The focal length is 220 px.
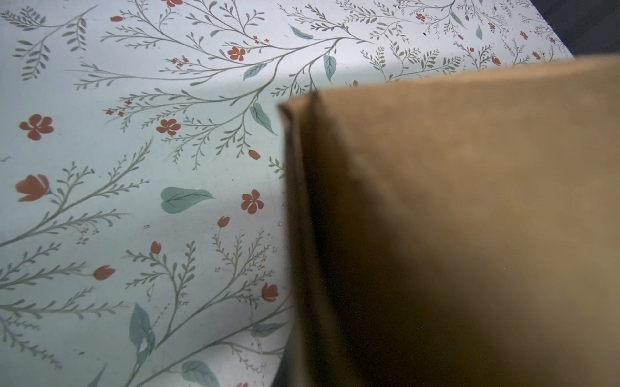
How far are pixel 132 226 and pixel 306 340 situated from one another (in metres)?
0.129

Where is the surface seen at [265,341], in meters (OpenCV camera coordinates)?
(-0.028, 0.087, 0.137)

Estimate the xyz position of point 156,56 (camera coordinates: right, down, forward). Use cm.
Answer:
(-12.5, -10.4, 17.6)

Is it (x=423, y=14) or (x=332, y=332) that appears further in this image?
(x=423, y=14)

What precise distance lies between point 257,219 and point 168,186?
6.4cm

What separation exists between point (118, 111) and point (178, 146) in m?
0.047

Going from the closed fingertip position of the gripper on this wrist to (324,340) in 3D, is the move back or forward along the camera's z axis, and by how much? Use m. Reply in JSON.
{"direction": "back", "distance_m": 0.021}

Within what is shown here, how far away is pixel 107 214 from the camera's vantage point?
0.135 meters

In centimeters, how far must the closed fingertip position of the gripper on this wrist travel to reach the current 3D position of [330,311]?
2.4

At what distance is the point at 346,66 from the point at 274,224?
17.4 cm

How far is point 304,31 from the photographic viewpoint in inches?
9.01

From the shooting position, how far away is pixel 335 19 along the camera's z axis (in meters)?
0.248

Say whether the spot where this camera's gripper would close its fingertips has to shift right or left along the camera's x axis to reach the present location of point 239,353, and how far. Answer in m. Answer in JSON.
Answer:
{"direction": "left", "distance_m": 0.042}

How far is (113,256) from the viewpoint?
5.12 inches

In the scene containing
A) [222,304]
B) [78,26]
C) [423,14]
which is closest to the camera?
[222,304]

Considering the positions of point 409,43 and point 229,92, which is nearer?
point 229,92

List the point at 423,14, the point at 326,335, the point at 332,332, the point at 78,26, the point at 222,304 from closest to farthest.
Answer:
the point at 326,335 < the point at 332,332 < the point at 222,304 < the point at 78,26 < the point at 423,14

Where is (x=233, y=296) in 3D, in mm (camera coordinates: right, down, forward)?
(-50, 62, 140)

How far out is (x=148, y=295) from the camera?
0.423ft

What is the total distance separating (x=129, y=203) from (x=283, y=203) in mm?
100

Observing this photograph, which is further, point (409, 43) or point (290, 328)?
point (409, 43)

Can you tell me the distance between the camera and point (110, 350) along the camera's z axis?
117 millimetres

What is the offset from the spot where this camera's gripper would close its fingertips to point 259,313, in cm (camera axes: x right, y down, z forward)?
(-3.2, 2.2, 4.7)

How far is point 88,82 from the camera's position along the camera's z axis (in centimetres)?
15.6

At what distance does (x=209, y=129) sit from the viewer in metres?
0.170

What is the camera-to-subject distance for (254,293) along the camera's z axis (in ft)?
0.471

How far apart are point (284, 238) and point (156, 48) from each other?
0.590ft
